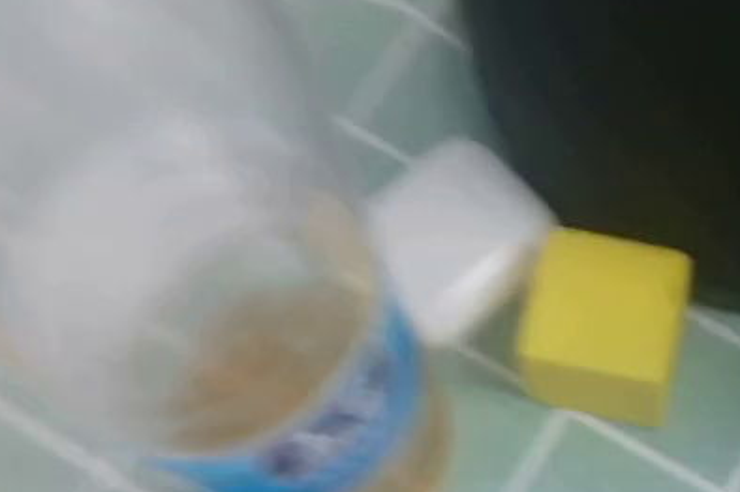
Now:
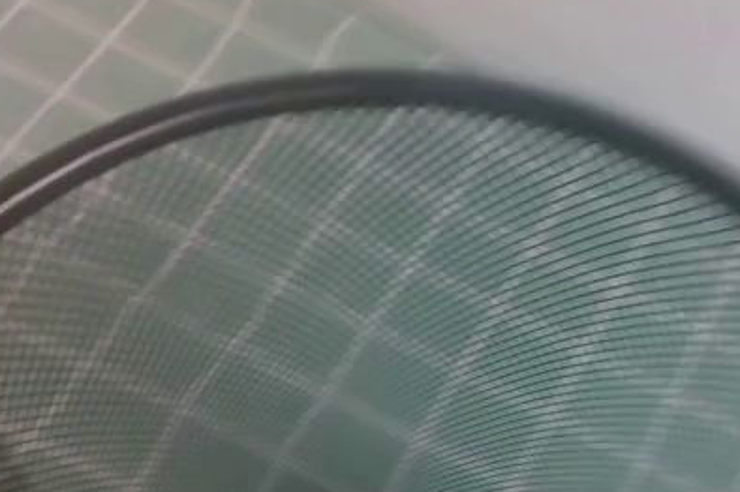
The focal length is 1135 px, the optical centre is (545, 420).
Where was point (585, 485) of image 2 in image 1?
out of view
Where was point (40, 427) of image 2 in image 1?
out of view
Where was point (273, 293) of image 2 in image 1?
out of view
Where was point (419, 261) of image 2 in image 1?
out of view
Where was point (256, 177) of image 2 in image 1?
out of view
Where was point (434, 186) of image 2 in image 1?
out of view
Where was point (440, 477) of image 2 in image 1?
out of view
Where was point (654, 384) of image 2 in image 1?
out of view
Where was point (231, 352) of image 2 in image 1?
out of view
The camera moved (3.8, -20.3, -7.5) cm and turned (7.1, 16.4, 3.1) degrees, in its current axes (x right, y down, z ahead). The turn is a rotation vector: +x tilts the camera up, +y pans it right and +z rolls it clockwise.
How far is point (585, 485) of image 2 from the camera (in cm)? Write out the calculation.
Match in image 1: out of view, so can't triangulate
Depth by eye: about 52.5 cm
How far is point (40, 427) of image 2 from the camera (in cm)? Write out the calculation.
Match in image 1: out of view, so can't triangulate
Depth by eye: about 49.5 cm
